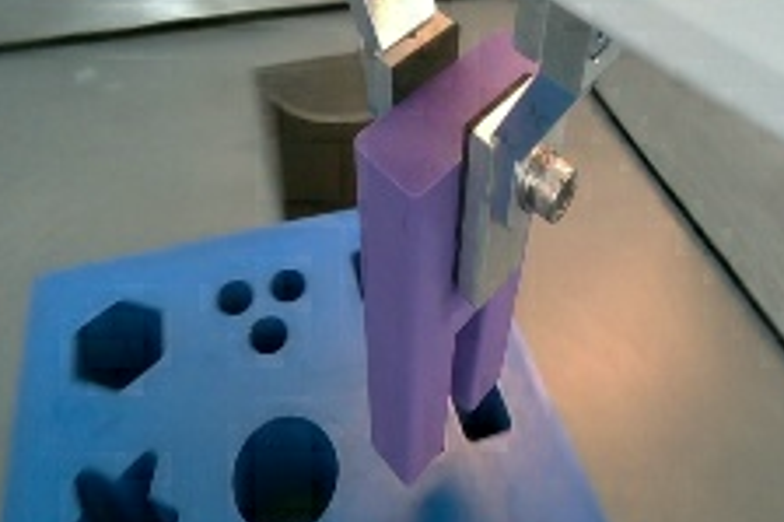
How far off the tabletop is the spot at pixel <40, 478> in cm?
5.0
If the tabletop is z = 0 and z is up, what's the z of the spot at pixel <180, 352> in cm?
5.0
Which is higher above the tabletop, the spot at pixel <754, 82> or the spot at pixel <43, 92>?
spot at pixel <754, 82>
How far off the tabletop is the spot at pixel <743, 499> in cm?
0.0
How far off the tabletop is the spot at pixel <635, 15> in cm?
22.1
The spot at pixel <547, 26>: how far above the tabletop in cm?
20.7
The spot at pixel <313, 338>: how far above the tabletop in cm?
5.0
